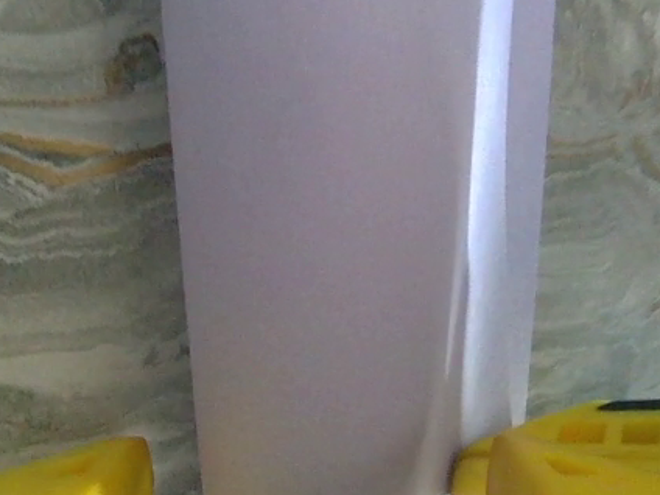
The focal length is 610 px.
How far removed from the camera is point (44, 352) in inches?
3.61

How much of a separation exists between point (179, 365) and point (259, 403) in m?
0.018

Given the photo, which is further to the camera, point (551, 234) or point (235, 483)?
point (551, 234)

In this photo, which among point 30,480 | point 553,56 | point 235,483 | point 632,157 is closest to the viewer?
point 30,480

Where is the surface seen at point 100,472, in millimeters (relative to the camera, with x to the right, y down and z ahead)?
(-30, 29, 77)

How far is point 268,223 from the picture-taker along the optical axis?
0.085m

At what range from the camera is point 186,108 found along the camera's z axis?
8.4 cm

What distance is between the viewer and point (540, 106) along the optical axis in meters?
0.136

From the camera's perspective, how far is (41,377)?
0.303 ft

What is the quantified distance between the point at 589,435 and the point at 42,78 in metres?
0.130

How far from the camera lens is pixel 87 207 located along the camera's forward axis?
0.298 feet

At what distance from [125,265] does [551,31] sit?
0.101 metres

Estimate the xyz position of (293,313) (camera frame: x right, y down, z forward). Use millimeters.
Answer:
(-5, 10, 89)

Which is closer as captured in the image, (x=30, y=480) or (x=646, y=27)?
(x=30, y=480)

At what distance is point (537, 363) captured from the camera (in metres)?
0.153

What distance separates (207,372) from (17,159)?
42 mm

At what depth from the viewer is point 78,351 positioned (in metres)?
0.094

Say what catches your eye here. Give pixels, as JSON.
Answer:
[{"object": "paper", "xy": [333, 257]}]
